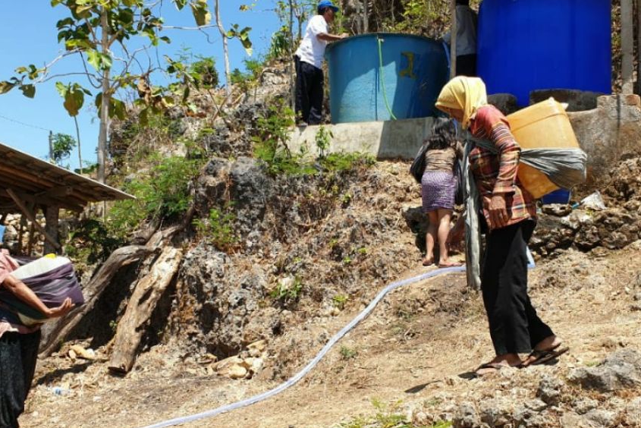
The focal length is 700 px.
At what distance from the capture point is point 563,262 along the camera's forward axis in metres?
5.88

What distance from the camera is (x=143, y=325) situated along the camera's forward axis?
7.94 m

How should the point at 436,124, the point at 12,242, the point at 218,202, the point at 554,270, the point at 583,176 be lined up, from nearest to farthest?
1. the point at 583,176
2. the point at 554,270
3. the point at 436,124
4. the point at 218,202
5. the point at 12,242

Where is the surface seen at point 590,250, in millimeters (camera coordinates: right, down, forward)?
(2316, 308, 5945)

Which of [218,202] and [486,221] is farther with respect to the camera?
[218,202]

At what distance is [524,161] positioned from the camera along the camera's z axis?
3.98 meters

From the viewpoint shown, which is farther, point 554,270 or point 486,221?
point 554,270

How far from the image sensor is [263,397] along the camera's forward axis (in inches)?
213

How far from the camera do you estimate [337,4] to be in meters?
13.4

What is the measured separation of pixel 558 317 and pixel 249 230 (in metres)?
4.05

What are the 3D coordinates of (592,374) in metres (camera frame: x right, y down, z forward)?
(1.32, 0.78, 3.39)

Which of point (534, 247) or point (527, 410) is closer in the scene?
point (527, 410)

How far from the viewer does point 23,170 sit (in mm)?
8214

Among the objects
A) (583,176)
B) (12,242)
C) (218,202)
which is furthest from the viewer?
(12,242)

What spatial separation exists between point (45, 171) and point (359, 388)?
515 cm

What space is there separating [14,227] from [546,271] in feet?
32.3

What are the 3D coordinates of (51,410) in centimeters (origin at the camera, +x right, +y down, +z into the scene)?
(-263, 192, 694)

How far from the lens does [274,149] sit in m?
8.35

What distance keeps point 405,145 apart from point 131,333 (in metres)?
3.69

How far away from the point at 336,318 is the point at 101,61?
14.5ft

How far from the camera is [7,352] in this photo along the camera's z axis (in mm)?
4412

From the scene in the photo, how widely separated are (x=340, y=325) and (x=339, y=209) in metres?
1.71

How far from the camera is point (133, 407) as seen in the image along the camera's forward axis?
6.56 meters
